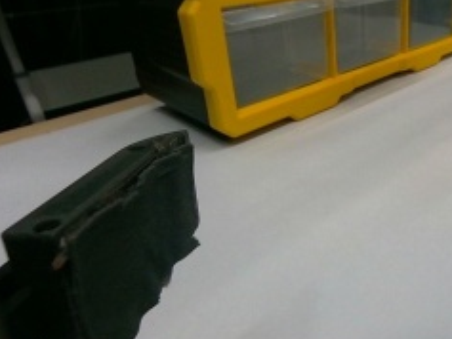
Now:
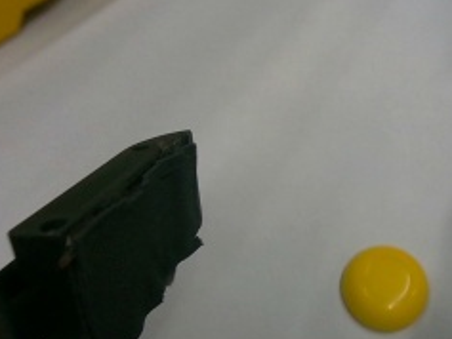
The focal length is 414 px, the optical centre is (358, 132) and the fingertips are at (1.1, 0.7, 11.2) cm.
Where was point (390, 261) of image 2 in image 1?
out of view
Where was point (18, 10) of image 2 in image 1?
[338, 95]
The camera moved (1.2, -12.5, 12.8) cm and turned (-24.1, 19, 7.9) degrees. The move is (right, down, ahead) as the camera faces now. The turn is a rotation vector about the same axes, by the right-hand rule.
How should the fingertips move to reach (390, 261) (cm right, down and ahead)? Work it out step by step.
Match in image 1: out of view, so can't triangulate
Estimated depth ≈ 14.3 cm
Right of the camera = (x - centre x) * depth / focal length = (390 - 358) * 14.3 / 414 = 1.1 cm
Down from the camera = (y - centre y) * depth / focal length = (261 - 132) * 14.3 / 414 = 4.5 cm
Offset = (right, down, depth) - fingertips = (1.1, 4.5, 14.3) - (1.1, 0.7, 11.2) = (0.0, 3.8, 3.1) cm
Is that point where the fingertips would close? no
